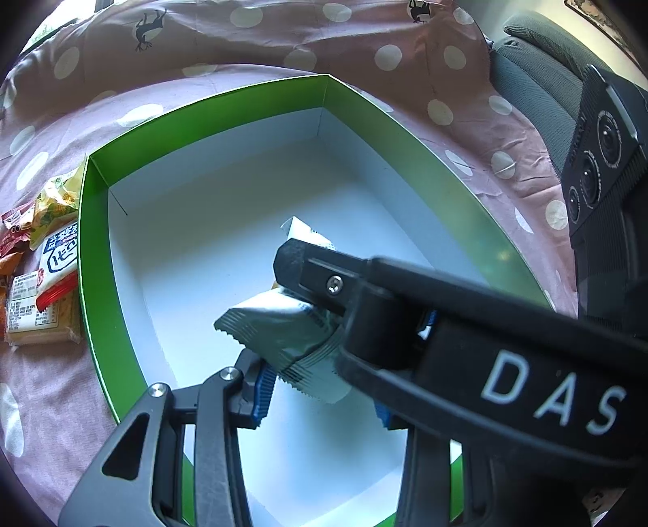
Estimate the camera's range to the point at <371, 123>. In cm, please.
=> About 17.0 cm
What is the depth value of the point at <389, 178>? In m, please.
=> About 0.186 m
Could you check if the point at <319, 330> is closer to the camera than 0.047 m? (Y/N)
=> N
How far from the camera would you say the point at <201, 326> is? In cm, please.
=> About 13.3 cm
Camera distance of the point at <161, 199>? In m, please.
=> About 0.166 m
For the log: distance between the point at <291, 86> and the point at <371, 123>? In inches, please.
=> About 2.9 in
